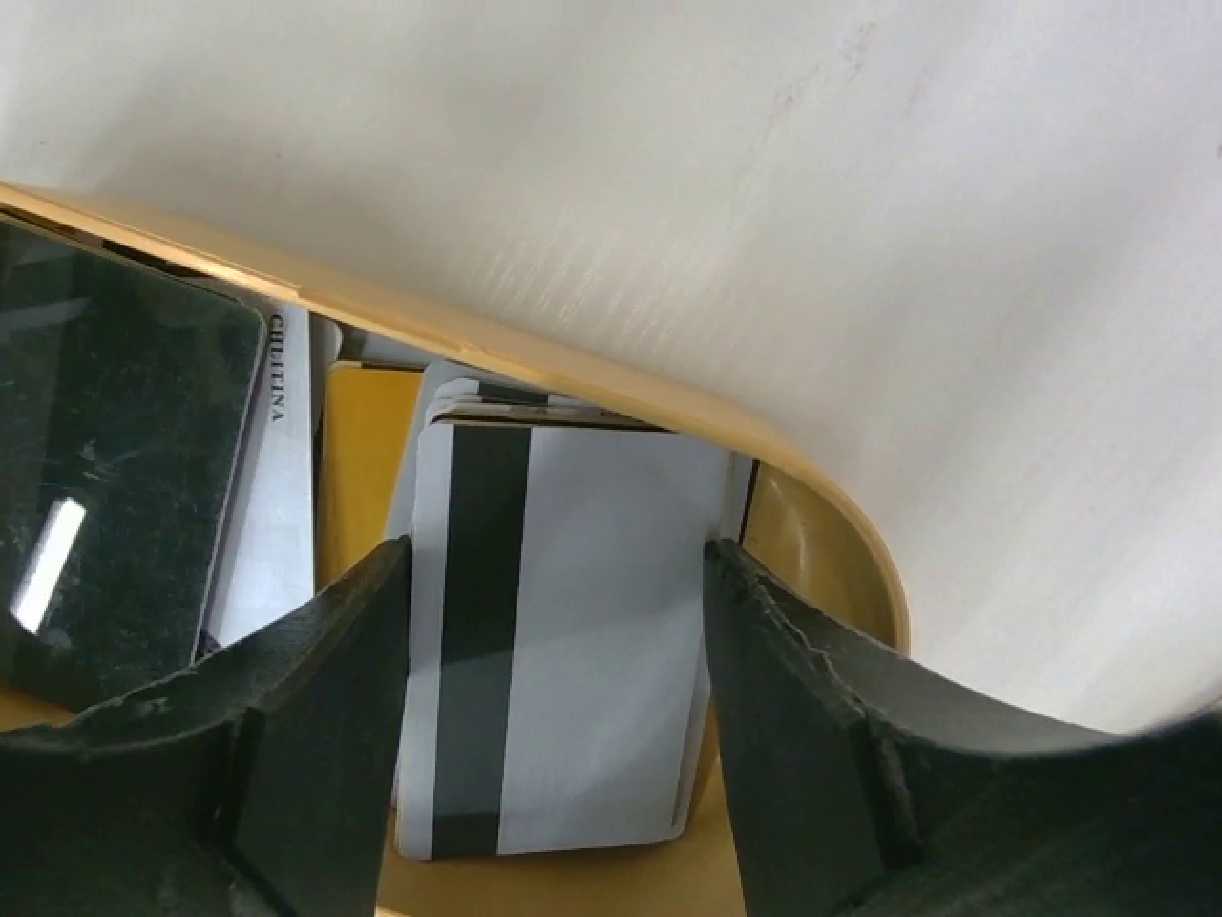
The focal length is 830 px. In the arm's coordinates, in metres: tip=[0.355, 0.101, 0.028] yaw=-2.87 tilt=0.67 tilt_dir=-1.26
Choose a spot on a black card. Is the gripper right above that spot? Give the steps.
Black card: pixel (102, 371)
Where the gripper would land: (558, 554)
Error right in the image ≈ -0.076 m
Error up in the image ≈ 0.034 m
Image right, in the arm's axes = (cos(yaw), sin(yaw)) = (cos(-2.87), sin(-2.87)) = (-0.963, -0.268)
Image up, in the arm's axes = (-sin(yaw), cos(yaw)) = (0.268, -0.963)
Move = error right × image right + error up × image up = -0.076 × (-0.963, -0.268) + 0.034 × (0.268, -0.963) = (0.082, -0.012) m
Target = tip + move = (0.355, 0.101) + (0.082, -0.012) = (0.437, 0.089) m
Length of the move = √(0.082² + (-0.012)²) = 0.083 m
Lined up (within 0.02 m)? 0.083 ≥ 0.02, so no
